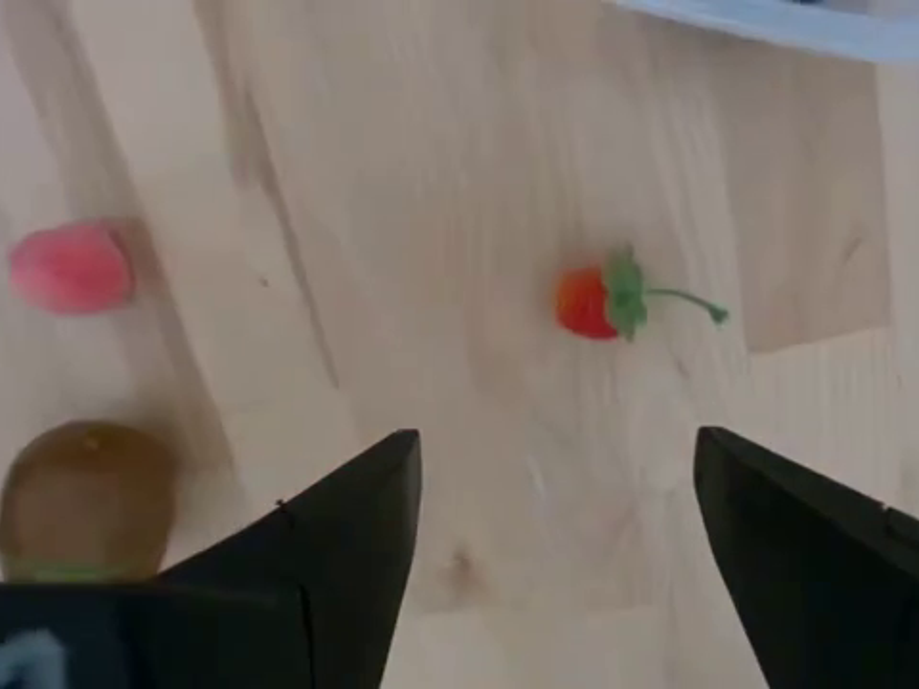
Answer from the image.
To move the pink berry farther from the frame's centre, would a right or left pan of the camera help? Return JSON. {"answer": "right"}
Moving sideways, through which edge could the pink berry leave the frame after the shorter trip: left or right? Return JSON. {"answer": "left"}
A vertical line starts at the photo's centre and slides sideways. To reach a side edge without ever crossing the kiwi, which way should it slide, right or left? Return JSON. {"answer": "right"}
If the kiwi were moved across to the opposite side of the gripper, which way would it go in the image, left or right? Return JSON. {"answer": "right"}
